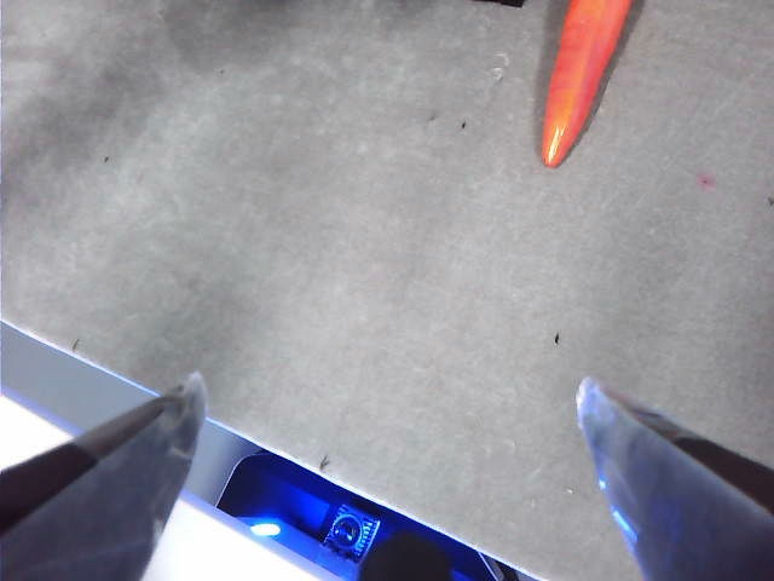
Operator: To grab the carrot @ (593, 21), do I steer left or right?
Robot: right
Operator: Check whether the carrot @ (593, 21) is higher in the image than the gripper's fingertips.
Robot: yes
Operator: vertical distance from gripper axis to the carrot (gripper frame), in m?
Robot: up 0.105 meters
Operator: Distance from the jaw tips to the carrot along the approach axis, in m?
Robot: 0.269 meters
